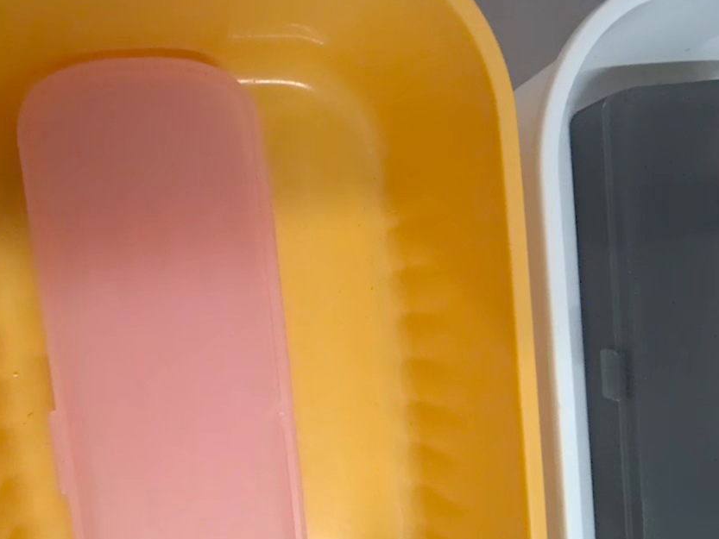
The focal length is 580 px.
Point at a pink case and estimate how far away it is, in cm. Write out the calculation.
Position in the image: (147, 190)
Endpoints: (51, 427), (291, 399)
Size in the image = sqrt((291 - 51)^2 + (427 - 399)^2) = 242 px
Actual size ≈ 7.5 cm
Depth = focal length * actual size / size in the image = 580 * 7.5 / 242 = 18.0 cm
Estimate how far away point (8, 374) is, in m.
0.185
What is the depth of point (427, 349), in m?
0.204
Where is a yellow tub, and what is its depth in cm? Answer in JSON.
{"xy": [319, 6], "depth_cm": 16.1}
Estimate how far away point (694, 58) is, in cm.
20.9
